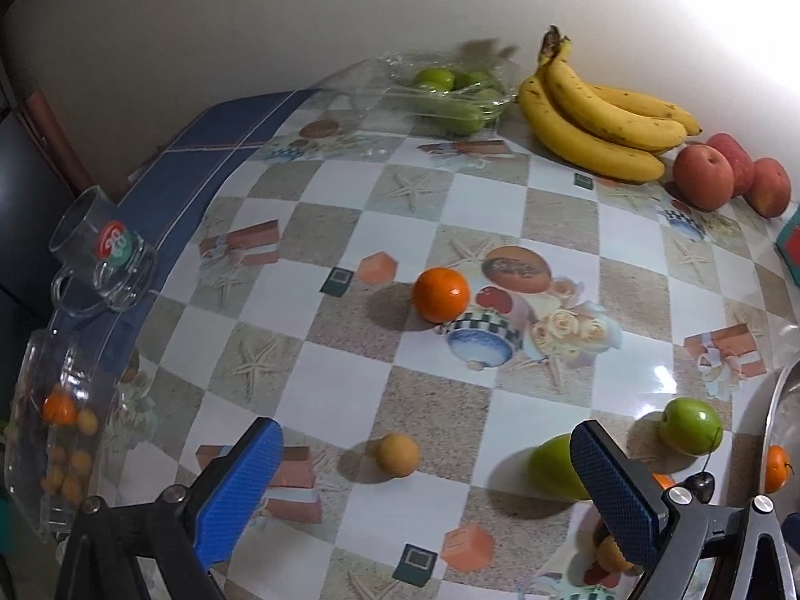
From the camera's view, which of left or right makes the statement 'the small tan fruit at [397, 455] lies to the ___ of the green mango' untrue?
Right.
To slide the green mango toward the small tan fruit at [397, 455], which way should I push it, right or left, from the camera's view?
Left.
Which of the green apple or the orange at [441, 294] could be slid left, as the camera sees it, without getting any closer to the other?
The orange.
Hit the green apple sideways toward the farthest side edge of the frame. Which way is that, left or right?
Left.
